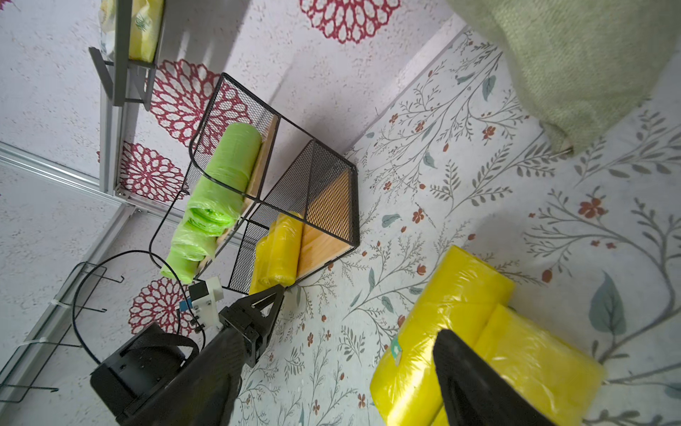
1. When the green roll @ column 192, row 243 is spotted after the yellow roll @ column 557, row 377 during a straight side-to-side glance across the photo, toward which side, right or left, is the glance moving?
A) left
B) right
A)
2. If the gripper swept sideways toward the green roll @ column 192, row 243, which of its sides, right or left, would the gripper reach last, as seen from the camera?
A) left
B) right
A)
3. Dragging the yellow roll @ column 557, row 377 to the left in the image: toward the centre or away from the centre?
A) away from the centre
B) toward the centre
B)
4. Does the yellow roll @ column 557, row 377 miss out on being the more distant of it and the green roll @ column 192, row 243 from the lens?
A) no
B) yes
B)
